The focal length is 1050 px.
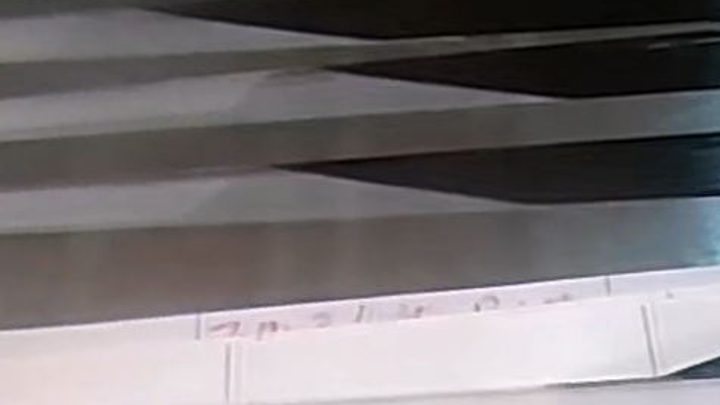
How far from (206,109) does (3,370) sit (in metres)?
0.154

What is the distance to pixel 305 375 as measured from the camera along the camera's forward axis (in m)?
0.468

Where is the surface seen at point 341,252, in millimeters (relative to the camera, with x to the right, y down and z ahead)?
(-8, 23, 494)

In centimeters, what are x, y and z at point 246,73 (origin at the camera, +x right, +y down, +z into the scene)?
(-5.8, -6.5, 53.8)

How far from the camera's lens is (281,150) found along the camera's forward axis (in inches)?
20.30

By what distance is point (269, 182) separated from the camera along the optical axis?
50.9 cm

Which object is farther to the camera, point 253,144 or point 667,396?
point 253,144

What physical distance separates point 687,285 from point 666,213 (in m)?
0.041

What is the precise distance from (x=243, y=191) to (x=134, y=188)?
5.3cm

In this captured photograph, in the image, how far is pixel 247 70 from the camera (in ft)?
1.767

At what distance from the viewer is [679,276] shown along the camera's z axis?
47.6 centimetres

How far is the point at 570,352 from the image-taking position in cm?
46.7

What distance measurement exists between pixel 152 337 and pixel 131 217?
2.59 inches

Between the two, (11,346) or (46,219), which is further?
(46,219)

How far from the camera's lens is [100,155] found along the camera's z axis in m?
0.520

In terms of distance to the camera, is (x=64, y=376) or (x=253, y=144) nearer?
(x=64, y=376)

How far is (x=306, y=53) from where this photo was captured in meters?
0.543

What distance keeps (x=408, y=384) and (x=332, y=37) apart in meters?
0.188

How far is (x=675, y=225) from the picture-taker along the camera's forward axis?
495 millimetres

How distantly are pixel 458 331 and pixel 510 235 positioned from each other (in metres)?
0.054

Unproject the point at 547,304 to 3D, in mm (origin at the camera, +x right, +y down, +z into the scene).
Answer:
(86, 46, 477)
